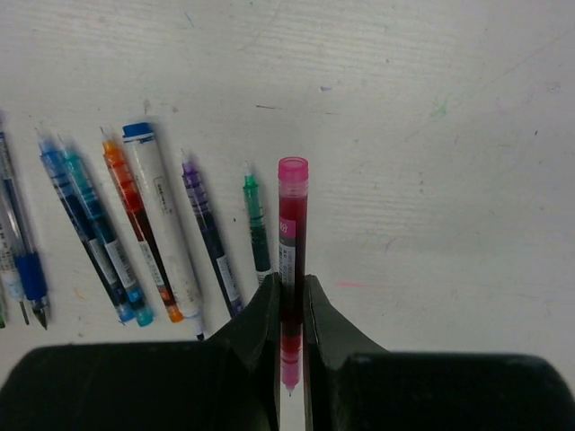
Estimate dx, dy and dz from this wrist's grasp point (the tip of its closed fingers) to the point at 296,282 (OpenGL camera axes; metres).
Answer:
(0.002, -0.004, 0.022)

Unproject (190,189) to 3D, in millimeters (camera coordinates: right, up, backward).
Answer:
(-56, 17, -192)

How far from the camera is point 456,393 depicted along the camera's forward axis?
3.1cm

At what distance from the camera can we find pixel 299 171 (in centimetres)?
10.6

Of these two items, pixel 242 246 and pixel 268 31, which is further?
pixel 242 246

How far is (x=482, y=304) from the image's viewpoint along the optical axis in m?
0.23

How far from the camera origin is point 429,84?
0.593 feet

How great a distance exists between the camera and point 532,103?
0.18 metres

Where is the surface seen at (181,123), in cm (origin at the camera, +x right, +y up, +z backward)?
(-6.0, 5.2, -18.7)

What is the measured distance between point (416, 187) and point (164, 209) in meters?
0.14

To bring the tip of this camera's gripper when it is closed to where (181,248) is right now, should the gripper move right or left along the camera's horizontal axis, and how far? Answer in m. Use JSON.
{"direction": "left", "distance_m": 0.064}

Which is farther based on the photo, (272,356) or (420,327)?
(420,327)

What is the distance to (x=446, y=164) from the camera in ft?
0.64

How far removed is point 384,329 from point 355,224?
0.255 ft

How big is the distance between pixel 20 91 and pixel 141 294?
0.423ft

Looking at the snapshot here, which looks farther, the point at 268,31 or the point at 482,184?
the point at 482,184

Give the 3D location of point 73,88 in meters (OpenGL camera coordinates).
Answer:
(-0.115, 0.069, -0.181)

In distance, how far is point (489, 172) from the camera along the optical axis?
0.20 metres

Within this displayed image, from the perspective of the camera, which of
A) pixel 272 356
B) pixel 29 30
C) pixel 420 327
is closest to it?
pixel 272 356

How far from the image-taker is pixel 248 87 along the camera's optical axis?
0.595ft

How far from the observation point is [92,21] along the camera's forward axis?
171mm

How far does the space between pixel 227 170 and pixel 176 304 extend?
91 millimetres

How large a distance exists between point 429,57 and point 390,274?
0.403ft

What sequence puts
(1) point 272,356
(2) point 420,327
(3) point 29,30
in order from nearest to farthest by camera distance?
(1) point 272,356
(3) point 29,30
(2) point 420,327

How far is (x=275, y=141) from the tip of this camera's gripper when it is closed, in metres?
0.07

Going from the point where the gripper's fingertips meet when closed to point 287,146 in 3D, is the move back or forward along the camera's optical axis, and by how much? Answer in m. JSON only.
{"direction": "forward", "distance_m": 0.042}

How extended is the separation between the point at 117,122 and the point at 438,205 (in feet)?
0.60
